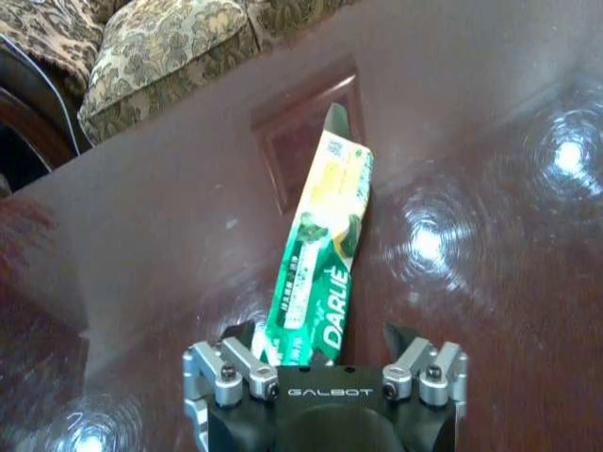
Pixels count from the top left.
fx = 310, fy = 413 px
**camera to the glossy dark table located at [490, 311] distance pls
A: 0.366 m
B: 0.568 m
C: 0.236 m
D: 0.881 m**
C

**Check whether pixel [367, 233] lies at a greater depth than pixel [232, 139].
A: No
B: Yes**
A

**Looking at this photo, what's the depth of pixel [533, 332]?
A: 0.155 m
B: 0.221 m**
B

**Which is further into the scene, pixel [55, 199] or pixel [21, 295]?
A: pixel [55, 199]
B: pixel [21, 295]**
A

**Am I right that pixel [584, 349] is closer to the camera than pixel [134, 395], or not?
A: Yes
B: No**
A

